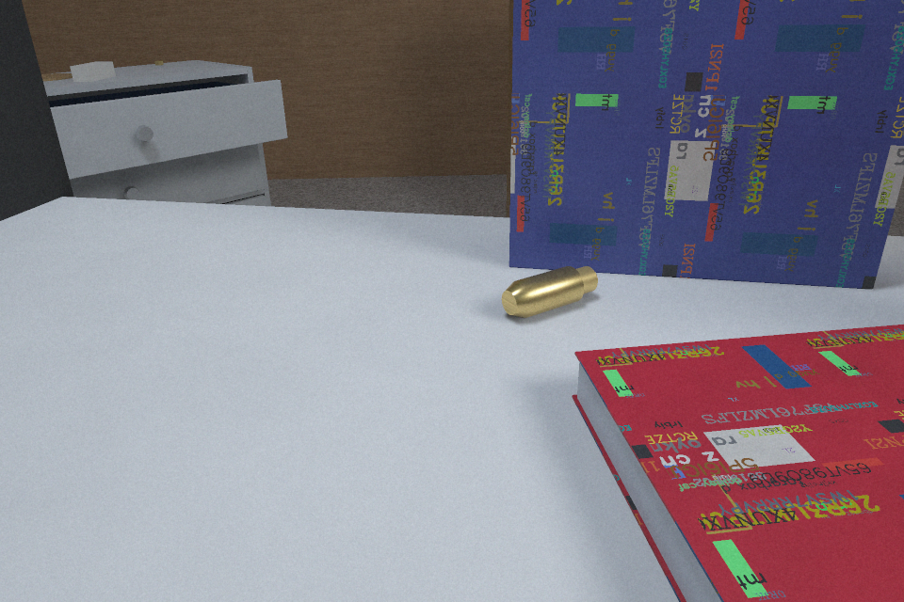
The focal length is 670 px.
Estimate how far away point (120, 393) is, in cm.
28.1
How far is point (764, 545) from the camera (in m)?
0.171
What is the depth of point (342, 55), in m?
2.904
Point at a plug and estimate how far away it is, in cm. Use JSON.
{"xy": [548, 291], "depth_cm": 33.0}
